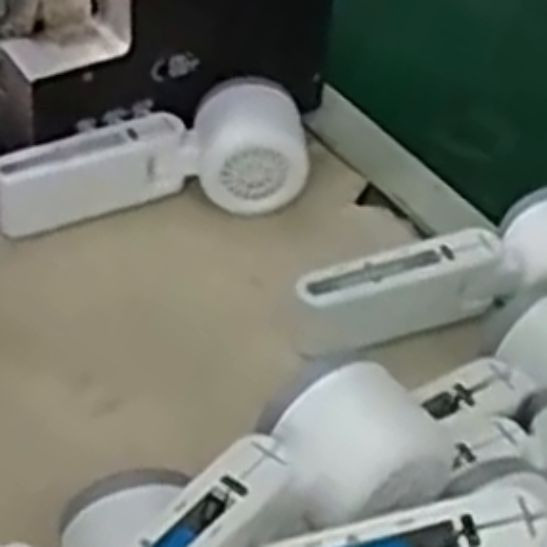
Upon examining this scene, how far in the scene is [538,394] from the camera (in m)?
0.518

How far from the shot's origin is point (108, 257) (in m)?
0.611

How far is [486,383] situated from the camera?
1.689 feet

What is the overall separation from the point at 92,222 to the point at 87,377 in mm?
111

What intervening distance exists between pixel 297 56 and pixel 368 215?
10.1 cm

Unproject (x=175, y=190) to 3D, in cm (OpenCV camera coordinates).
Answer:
(-5.2, -4.4, 63.8)

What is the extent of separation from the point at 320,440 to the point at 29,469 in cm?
14.2

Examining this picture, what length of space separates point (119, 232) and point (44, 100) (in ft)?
0.263

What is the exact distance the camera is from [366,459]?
43.4 centimetres

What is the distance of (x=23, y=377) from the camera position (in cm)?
52.8

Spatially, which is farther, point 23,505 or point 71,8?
point 71,8

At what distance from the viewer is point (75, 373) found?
542mm

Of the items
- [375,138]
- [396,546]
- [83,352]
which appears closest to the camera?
[396,546]

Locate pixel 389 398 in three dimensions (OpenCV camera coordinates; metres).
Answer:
(0.042, 0.046, 0.443)

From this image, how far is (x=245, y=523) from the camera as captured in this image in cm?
39.4

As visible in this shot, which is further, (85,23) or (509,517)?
(85,23)

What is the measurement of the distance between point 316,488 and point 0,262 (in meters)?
0.227

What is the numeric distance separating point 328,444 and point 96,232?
234mm

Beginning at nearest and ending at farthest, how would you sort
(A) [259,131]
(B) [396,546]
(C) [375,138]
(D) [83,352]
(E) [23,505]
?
1. (B) [396,546]
2. (E) [23,505]
3. (D) [83,352]
4. (A) [259,131]
5. (C) [375,138]

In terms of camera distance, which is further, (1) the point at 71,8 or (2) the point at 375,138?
(2) the point at 375,138

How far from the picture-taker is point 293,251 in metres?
0.633

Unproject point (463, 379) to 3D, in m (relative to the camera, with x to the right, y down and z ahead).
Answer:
(0.081, 0.045, 0.516)

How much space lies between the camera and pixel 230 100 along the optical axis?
0.622 meters
